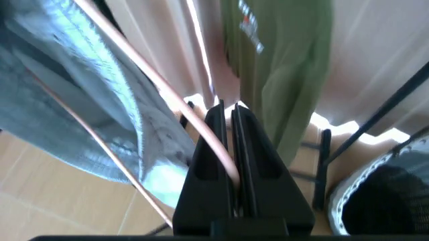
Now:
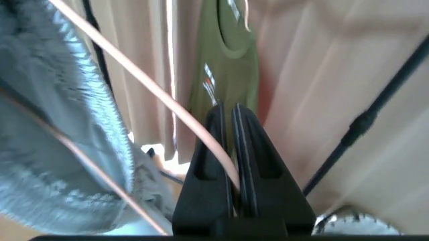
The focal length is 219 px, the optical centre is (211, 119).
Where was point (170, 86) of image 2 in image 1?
[194, 31]
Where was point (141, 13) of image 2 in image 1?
out of view
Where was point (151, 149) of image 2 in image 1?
[190, 102]
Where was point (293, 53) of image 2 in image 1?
out of view
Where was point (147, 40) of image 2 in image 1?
out of view
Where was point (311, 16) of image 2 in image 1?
out of view
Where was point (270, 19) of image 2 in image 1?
out of view
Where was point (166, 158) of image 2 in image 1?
[206, 108]
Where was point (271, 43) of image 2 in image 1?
out of view
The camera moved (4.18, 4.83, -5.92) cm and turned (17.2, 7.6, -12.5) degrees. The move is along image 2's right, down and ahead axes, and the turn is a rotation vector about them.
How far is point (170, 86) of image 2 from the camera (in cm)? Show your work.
Same point in image 1: (194, 31)
Lens distortion: small
Without the rotation = (194, 31) rotated by (-17.2, -7.6, 12.5) degrees = (178, 95)
Parallax in y = 95 - 86 = 9 px, too small to triangulate
Estimated depth: about 83.3 cm
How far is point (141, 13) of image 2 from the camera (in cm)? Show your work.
Same point in image 1: out of view, so can't triangulate
Estimated depth: about 64.3 cm
